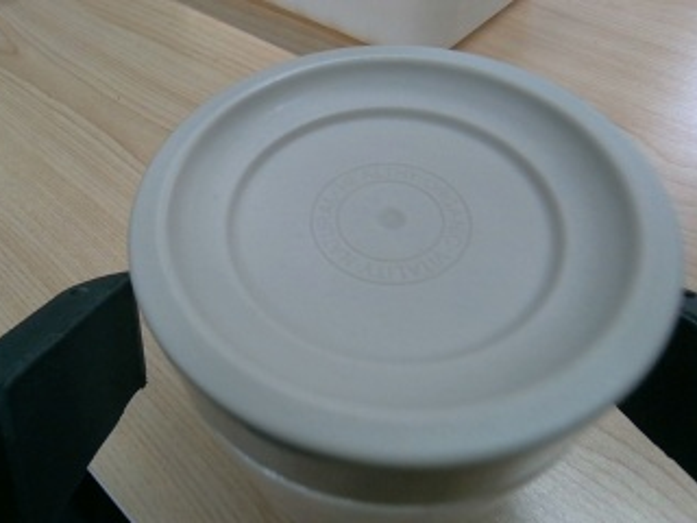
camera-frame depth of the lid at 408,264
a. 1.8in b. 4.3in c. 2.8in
c. 2.8in
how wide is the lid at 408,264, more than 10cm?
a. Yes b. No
b. No
